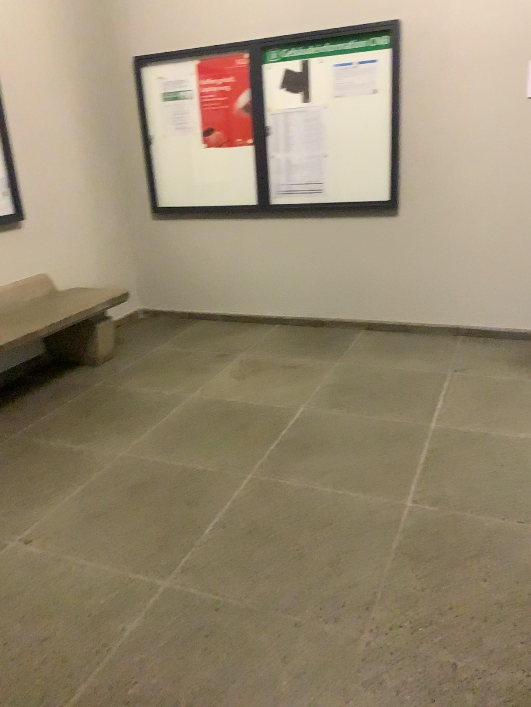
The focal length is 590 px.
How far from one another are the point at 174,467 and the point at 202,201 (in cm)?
251

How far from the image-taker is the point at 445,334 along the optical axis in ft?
13.5

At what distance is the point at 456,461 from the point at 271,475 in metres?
0.81

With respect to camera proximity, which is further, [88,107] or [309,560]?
[88,107]

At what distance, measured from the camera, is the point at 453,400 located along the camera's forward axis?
3131 mm

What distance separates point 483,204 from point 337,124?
110cm

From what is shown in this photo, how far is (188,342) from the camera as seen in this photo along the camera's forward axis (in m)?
4.29

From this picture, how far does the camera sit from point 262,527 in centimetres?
221

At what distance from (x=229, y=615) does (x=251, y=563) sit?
24cm

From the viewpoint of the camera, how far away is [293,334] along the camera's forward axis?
4.32m

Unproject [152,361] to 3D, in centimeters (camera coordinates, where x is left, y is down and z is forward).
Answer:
(76, 11, 397)

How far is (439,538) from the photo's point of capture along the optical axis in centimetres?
209

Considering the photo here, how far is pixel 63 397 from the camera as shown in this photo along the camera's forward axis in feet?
11.4

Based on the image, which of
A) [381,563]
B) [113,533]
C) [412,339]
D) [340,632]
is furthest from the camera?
[412,339]

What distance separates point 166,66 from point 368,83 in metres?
1.51

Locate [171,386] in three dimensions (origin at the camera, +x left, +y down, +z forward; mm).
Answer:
(560, 247, 3551)

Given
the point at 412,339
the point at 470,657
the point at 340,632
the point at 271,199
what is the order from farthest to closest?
the point at 271,199 > the point at 412,339 > the point at 340,632 > the point at 470,657

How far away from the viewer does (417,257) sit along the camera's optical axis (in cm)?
404

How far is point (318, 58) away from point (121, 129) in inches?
65.2

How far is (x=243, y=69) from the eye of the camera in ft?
13.4

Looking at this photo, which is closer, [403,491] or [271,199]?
[403,491]

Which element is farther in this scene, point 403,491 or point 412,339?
point 412,339

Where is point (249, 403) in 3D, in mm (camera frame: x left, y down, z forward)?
(85, 318, 3248)
